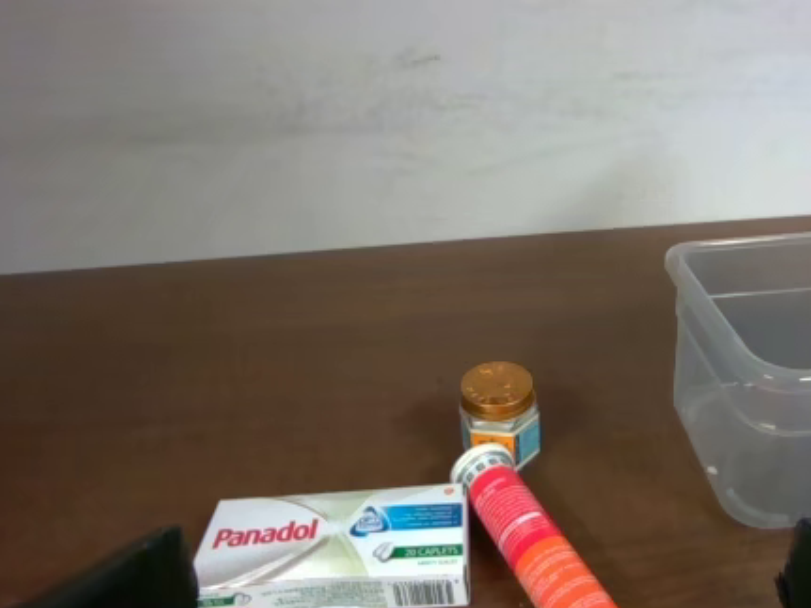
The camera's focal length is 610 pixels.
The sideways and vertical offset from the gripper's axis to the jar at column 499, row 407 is 0.4 cm to the right and 9.7 cm down.
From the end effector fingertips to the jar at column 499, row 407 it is 22.1 cm.
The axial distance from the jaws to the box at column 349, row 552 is 12.7 cm.
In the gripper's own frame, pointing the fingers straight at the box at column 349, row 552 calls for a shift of 6.2 cm to the left and 12.7 cm down.
